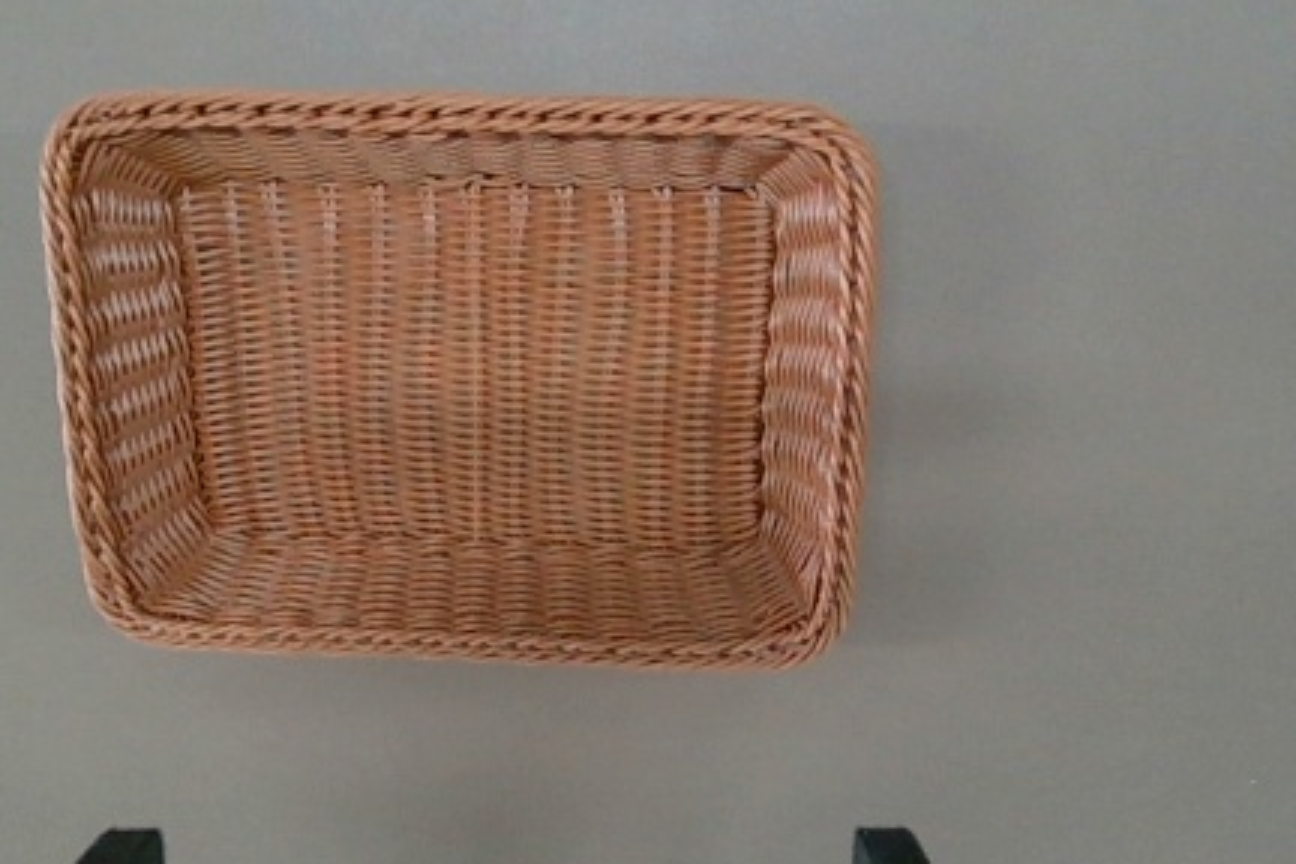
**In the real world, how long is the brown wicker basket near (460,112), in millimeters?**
345 mm.

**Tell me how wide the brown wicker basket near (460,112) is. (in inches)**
9.6 in.

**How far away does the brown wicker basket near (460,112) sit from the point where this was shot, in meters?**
0.470 m.

